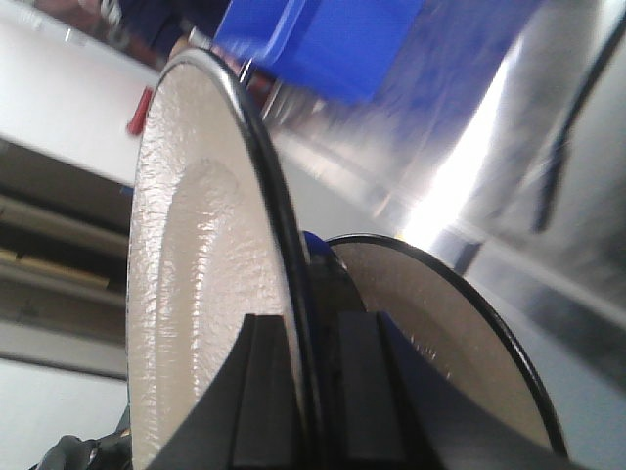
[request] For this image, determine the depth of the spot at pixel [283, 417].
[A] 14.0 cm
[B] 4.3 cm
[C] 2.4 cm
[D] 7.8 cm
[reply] [D]
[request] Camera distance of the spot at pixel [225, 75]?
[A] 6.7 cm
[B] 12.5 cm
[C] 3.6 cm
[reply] [B]
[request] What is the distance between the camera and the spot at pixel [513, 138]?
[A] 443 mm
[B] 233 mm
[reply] [A]
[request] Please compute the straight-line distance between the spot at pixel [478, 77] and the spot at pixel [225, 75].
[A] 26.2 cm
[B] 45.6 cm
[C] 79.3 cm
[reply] [B]
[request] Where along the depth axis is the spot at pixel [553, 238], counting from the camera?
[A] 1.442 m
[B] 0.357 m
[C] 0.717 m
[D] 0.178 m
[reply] [B]
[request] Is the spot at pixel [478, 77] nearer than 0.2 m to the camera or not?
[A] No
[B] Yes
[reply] [A]
